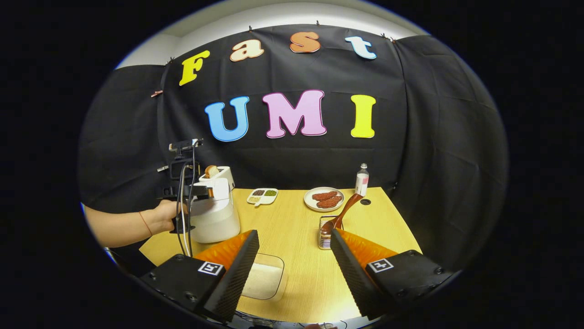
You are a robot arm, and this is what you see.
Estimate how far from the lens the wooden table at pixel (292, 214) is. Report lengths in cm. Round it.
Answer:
62
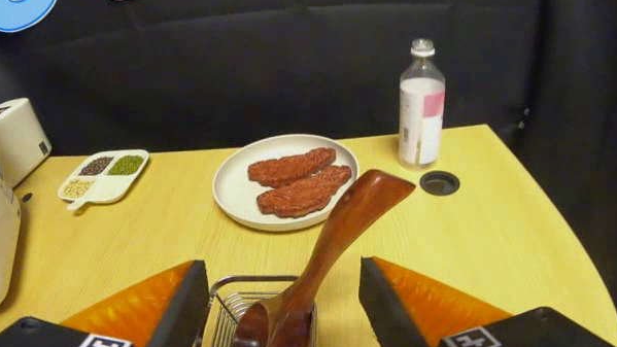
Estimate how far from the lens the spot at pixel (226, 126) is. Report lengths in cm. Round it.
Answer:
66
